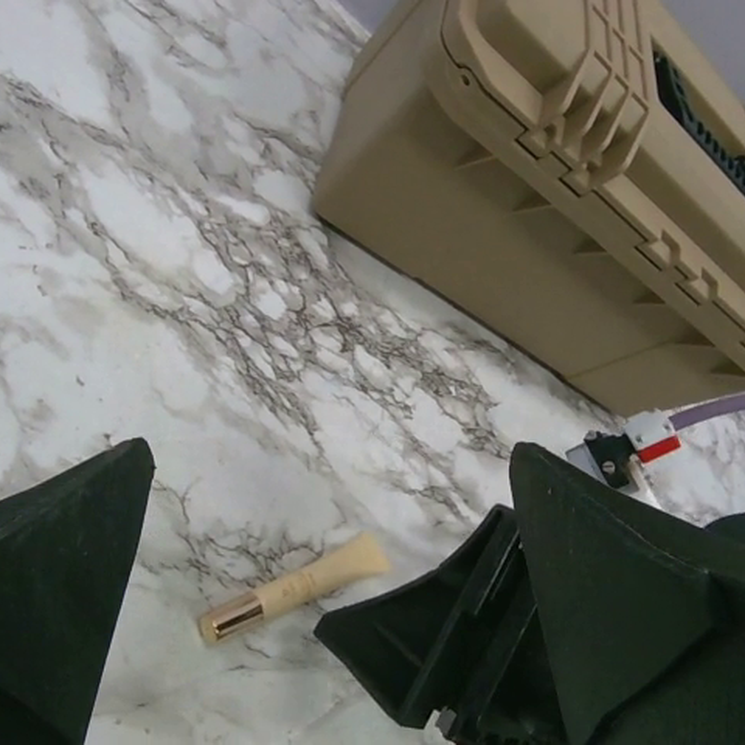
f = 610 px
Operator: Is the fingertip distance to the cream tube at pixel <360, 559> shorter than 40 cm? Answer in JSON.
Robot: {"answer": true}
